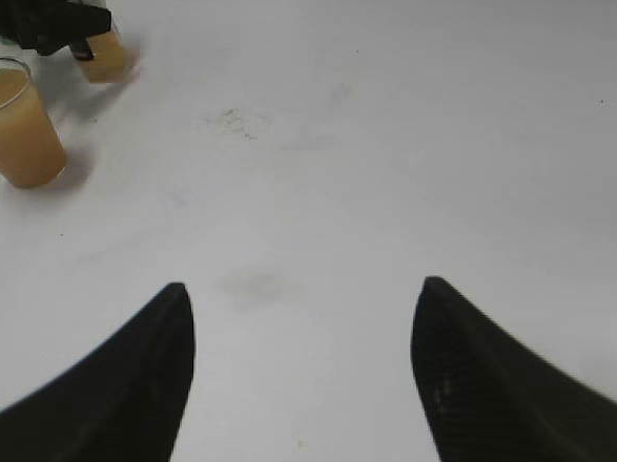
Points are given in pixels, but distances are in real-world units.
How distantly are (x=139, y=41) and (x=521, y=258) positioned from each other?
45.2cm

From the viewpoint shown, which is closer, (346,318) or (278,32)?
(346,318)

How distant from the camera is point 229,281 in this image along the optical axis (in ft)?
1.270

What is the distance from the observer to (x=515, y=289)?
373 mm

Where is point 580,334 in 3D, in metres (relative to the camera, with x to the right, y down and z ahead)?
(0.183, 0.069, 0.351)

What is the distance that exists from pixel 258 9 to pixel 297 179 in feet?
0.856

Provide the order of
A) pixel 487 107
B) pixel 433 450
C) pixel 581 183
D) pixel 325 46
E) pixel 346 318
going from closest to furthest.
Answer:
1. pixel 433 450
2. pixel 346 318
3. pixel 581 183
4. pixel 487 107
5. pixel 325 46

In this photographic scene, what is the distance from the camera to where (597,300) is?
1.196 feet

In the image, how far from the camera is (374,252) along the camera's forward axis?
1.299 ft

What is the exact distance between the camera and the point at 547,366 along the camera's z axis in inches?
3.35

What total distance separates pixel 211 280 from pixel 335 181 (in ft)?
0.442

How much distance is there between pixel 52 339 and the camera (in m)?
0.368

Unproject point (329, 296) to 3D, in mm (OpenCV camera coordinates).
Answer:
(15, 48, 376)

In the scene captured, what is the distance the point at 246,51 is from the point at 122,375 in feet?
1.686

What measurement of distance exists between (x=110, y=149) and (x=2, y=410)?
0.762ft

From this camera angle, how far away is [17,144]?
404 millimetres

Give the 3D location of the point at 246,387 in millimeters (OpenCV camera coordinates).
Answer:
(-41, 103, 342)

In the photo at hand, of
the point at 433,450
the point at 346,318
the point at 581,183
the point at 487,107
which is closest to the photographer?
the point at 433,450

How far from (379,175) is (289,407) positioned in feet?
0.674

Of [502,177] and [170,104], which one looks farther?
[170,104]

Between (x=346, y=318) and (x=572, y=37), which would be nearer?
(x=346, y=318)

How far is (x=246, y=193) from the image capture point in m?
0.435

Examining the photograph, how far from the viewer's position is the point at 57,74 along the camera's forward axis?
1.772 ft
